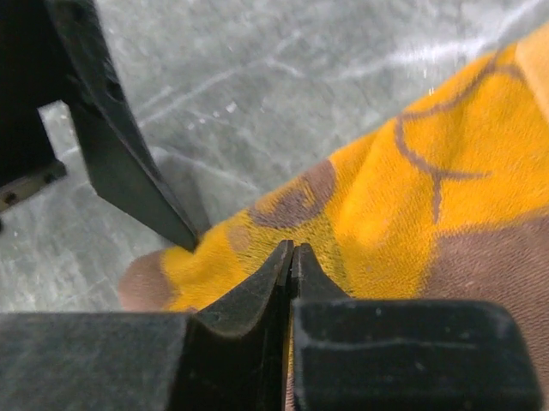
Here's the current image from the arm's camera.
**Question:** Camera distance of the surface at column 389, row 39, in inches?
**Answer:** about 7.2 in

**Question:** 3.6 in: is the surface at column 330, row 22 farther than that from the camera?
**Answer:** yep

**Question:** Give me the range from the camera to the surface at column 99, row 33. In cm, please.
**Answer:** about 17.3 cm

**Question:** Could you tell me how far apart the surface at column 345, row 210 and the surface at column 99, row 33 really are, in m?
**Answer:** about 0.136 m

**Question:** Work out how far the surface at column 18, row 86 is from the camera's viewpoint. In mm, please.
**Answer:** about 168 mm

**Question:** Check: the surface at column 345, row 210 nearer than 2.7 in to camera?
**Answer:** nope

